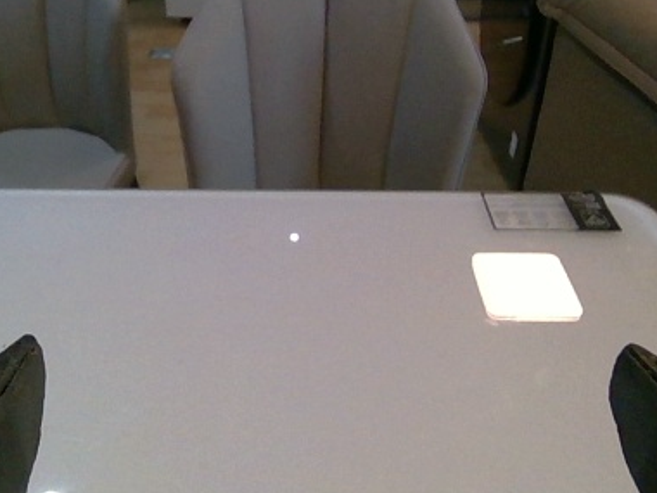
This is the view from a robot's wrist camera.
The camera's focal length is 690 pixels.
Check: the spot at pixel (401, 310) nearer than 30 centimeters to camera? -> No.
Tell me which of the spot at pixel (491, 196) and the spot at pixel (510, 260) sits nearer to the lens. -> The spot at pixel (510, 260).
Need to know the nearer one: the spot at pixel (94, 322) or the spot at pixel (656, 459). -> The spot at pixel (656, 459).
